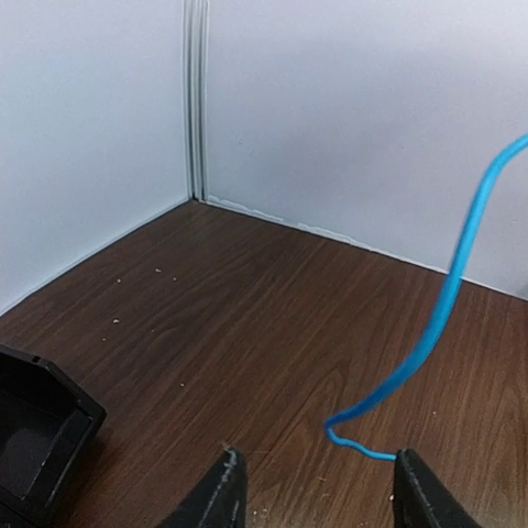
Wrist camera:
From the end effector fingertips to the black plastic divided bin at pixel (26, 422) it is 0.345 m.
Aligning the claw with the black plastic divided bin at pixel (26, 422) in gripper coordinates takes 0.285 m left and 0.154 m down.
